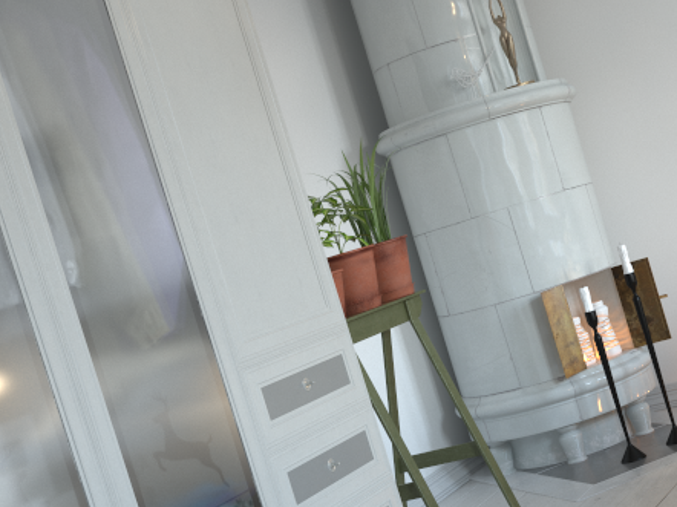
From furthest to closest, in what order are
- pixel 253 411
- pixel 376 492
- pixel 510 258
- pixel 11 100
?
pixel 510 258
pixel 11 100
pixel 376 492
pixel 253 411

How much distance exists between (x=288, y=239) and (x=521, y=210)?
5.69ft

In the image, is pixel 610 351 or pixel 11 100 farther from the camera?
pixel 610 351

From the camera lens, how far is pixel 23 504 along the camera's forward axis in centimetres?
342

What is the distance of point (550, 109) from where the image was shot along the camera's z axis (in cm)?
485

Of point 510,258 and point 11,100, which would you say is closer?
point 11,100

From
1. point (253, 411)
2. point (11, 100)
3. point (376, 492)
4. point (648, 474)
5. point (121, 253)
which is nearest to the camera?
point (253, 411)

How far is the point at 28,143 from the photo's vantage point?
151 inches

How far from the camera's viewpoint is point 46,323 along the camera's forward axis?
2.46m

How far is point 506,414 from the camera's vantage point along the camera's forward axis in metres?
4.80

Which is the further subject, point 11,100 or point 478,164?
point 478,164

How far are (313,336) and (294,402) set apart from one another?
19cm

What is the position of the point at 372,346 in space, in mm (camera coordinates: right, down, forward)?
(125, 335, 4885)

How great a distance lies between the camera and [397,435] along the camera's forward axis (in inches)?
146

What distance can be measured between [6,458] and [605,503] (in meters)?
1.73

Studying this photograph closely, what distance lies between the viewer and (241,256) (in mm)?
3016

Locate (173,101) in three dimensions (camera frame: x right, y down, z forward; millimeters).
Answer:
(-344, -321, 2959)

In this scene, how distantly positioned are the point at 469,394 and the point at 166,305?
1.72 meters

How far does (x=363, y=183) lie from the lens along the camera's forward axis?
412 cm

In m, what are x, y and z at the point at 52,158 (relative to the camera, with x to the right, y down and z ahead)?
(-0.74, -0.25, 3.69)

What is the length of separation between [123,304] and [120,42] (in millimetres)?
882

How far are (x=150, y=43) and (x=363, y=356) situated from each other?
210 cm

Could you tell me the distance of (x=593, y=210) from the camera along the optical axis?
4.91 metres
